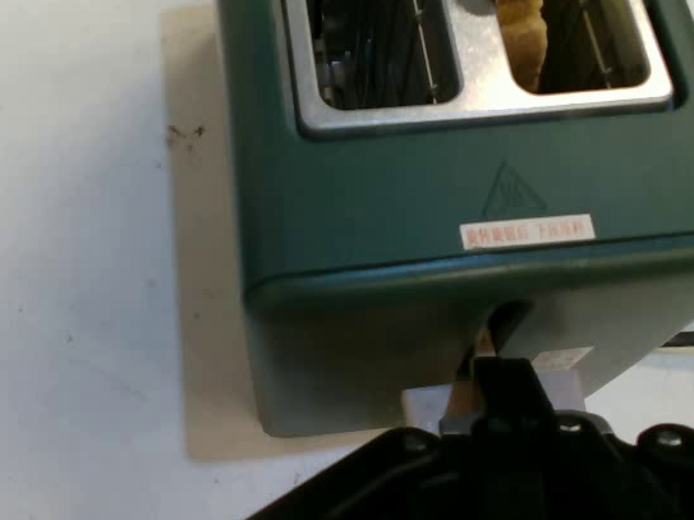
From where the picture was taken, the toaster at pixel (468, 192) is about 18.0 centimeters away.
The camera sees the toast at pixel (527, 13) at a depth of 20.0 centimeters.
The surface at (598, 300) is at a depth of 19.0 centimeters.
